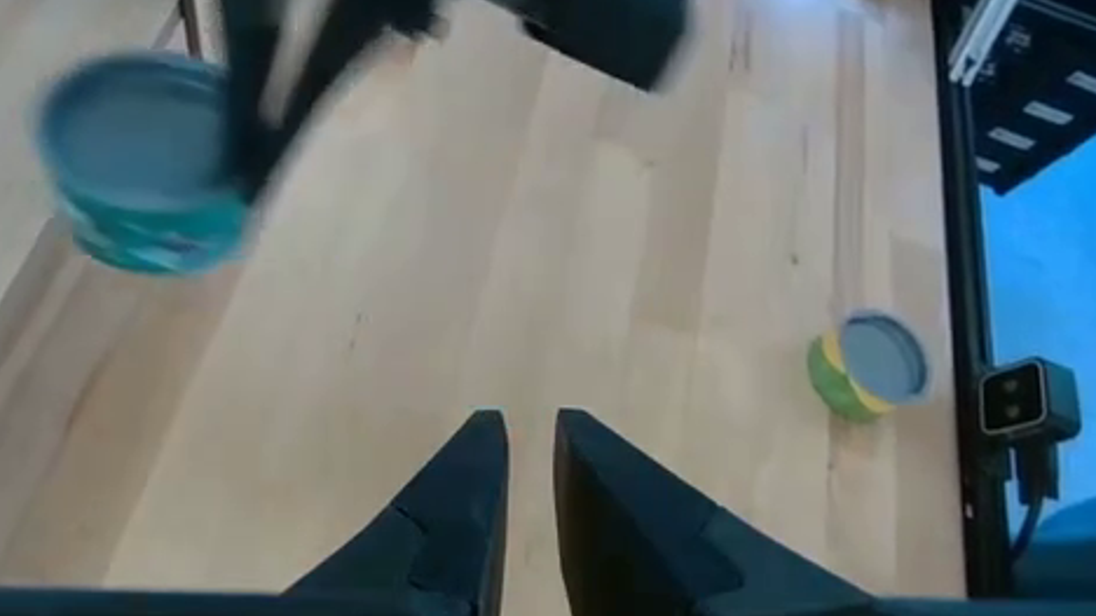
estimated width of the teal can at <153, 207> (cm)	4.7
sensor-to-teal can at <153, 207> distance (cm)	21.0
